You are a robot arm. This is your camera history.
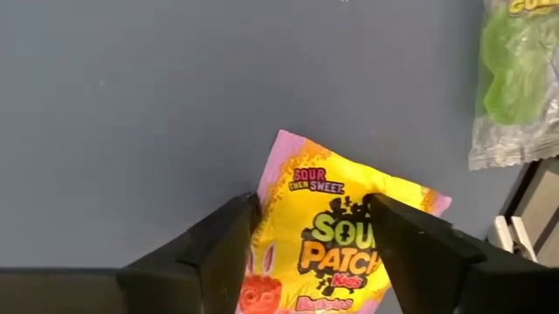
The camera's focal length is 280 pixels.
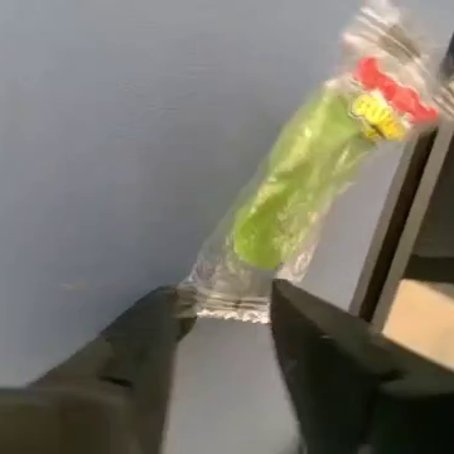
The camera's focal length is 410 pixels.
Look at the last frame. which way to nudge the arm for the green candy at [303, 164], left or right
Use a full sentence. Aligning the TCP with the green candy at [303, 164] requires a shift to the right.
